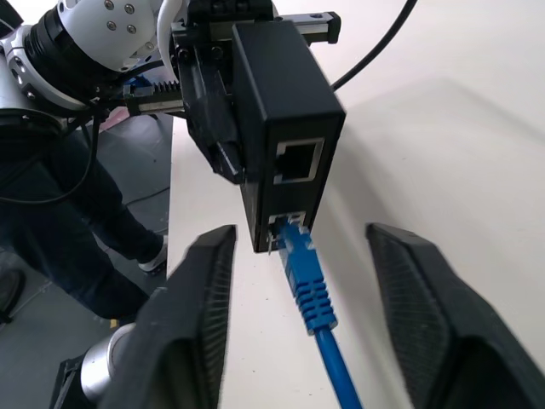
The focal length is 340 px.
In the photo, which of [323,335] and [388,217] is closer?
[323,335]

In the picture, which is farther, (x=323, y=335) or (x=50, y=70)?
(x=50, y=70)

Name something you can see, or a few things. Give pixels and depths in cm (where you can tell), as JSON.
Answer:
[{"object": "blue Ethernet cable", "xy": [311, 293]}, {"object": "small black box", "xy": [284, 128], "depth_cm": 9.0}]

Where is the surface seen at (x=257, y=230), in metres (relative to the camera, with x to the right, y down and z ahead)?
(-0.004, 0.010, 0.123)

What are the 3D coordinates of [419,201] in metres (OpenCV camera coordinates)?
(0.099, -0.002, 0.220)

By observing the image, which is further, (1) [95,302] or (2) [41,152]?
(1) [95,302]

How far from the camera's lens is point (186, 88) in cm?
12.8

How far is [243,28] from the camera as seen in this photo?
0.111 m

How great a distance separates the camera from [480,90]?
27.0 centimetres

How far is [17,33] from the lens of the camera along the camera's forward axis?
21.4cm

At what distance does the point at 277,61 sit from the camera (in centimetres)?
10.4

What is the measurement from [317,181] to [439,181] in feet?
0.500

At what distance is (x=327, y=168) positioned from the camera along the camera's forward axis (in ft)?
0.349

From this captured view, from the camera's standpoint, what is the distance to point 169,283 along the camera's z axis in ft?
0.229

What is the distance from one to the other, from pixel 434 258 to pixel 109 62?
0.716 feet

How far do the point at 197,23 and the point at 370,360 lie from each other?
0.169m

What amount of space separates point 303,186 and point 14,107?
0.221 metres

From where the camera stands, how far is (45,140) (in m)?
0.249
